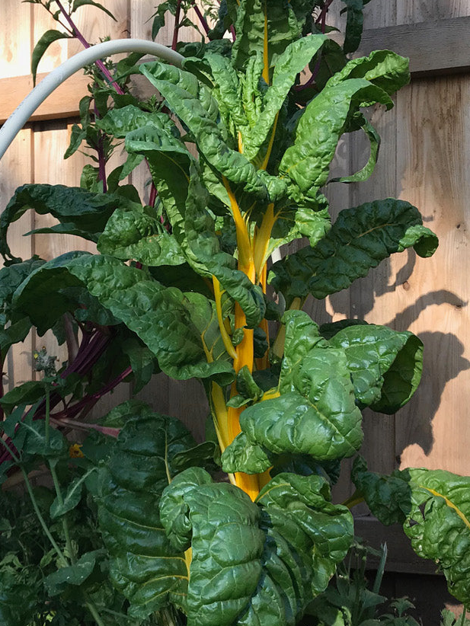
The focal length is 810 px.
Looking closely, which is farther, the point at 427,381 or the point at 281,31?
the point at 427,381

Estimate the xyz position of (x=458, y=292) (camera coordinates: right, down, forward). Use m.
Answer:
(0.52, -0.05, 1.90)

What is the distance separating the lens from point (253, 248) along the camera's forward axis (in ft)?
4.20

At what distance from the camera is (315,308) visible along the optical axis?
6.62ft

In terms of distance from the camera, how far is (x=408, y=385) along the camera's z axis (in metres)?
1.32

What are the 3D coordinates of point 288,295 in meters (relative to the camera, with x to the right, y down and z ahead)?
(0.09, -0.03, 1.39)

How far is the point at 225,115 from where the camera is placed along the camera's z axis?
124cm

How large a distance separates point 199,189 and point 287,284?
273mm

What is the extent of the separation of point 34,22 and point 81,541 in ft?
4.90

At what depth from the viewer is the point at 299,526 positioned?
3.45ft

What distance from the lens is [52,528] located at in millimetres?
1716

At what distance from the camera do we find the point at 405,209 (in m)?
1.42

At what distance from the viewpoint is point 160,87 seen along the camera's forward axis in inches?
44.0

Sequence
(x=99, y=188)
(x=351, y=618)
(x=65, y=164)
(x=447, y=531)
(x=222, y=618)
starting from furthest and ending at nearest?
(x=65, y=164) > (x=99, y=188) > (x=351, y=618) > (x=447, y=531) > (x=222, y=618)

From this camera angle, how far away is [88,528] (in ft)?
5.45

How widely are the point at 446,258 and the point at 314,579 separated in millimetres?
1063

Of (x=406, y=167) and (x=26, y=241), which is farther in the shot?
(x=26, y=241)

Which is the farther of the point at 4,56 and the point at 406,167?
the point at 4,56

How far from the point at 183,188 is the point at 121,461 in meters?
0.44

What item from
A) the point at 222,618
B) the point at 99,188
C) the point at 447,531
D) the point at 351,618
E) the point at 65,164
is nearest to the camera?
the point at 222,618

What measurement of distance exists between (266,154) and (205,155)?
196 mm

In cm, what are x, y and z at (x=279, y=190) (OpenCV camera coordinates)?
(6, -17, 114)

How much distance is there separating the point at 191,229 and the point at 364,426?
3.08 ft
